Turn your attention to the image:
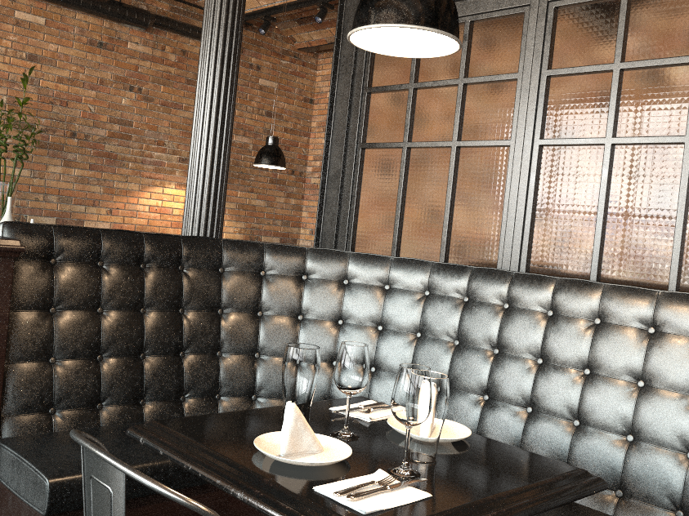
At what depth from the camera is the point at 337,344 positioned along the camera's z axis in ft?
10.0

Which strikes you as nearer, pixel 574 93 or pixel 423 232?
pixel 574 93

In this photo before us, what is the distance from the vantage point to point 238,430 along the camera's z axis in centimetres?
184

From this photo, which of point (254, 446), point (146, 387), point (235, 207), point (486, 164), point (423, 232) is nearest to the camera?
point (254, 446)

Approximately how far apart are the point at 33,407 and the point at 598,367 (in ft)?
6.24

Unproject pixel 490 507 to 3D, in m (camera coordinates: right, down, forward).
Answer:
(0.31, 0.52, 1.54)

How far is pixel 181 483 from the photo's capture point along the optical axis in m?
2.35

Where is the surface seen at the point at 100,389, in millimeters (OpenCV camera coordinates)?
(-888, 478, 2627)

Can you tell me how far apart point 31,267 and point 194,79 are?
5874 millimetres

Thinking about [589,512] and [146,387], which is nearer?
[589,512]

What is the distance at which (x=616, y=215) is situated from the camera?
9.60 feet

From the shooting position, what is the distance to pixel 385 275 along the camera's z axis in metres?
3.07

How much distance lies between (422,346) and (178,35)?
5.96 meters

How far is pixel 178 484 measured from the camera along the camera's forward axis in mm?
2342

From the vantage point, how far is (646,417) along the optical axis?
2.28 metres

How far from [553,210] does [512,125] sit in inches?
17.7

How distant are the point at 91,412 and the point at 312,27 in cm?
667

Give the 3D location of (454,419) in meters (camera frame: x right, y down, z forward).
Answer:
(0.41, 0.61, 2.75)

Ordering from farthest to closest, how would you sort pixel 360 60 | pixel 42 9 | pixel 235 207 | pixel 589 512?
pixel 235 207, pixel 42 9, pixel 360 60, pixel 589 512

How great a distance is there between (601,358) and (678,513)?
507 mm

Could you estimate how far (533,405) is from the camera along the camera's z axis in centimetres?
256

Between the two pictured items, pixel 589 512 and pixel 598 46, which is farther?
pixel 598 46

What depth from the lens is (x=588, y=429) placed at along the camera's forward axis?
2.41m
